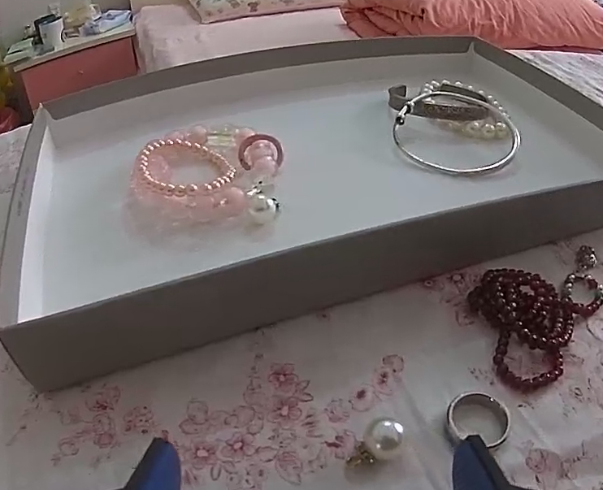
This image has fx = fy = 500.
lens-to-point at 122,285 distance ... 0.20 m.
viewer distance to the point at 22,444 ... 0.14 m.
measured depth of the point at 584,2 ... 1.16 m.
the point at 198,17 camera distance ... 1.64 m.
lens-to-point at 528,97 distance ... 0.32 m.
